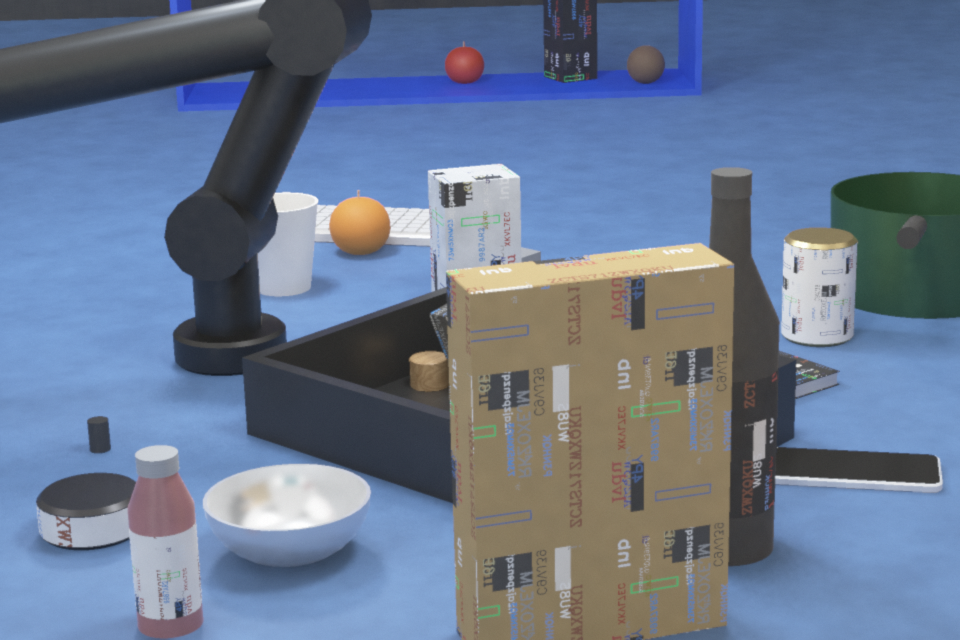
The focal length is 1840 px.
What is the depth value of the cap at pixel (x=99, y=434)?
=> 1.7 m
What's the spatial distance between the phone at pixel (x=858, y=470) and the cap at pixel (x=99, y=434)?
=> 0.7 m
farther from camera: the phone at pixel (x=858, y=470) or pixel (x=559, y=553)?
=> The phone at pixel (x=858, y=470)
